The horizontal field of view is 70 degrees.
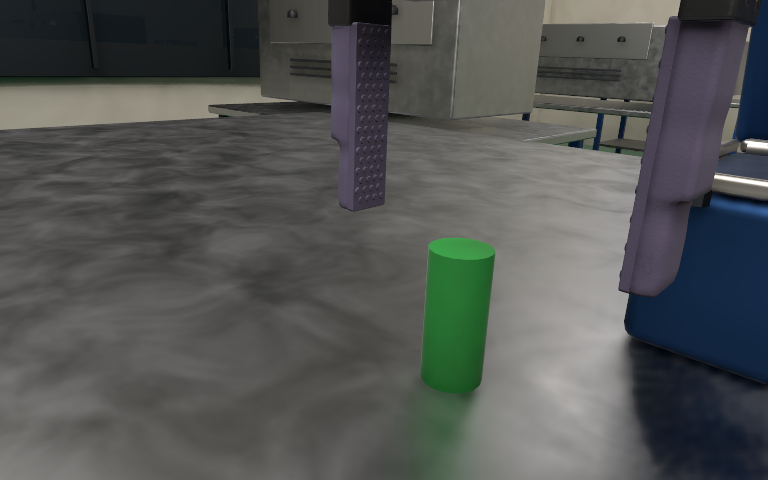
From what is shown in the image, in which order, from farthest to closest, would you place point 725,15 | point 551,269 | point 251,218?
1. point 251,218
2. point 551,269
3. point 725,15

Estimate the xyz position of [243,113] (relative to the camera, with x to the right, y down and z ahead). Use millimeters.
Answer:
(-645, -581, 2512)

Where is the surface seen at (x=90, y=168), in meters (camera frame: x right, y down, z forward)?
(-0.309, -0.075, 0.576)

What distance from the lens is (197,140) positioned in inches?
30.77

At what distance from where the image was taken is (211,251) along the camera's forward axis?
0.350 metres

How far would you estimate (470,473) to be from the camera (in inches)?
6.70

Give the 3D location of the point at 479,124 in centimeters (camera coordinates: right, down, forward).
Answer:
(40.2, -48.6, 230.4)

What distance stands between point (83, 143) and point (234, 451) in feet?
2.222

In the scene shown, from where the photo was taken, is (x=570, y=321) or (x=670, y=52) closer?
(x=670, y=52)

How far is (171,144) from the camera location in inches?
29.15

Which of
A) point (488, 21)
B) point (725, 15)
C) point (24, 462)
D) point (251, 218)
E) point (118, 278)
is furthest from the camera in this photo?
point (488, 21)

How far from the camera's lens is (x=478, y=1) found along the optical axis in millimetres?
1873

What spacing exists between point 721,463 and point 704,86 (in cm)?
12.3

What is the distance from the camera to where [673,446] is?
0.186 m

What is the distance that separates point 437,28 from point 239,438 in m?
1.894

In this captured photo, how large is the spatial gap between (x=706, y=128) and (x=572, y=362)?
0.128m

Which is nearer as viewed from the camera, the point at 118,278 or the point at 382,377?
the point at 382,377

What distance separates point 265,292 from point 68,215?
0.217m

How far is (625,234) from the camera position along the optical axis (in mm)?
419

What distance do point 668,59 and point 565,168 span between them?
0.561 metres

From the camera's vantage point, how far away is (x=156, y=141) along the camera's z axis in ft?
2.493

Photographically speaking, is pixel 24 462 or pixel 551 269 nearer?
pixel 24 462

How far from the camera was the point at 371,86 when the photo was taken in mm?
222
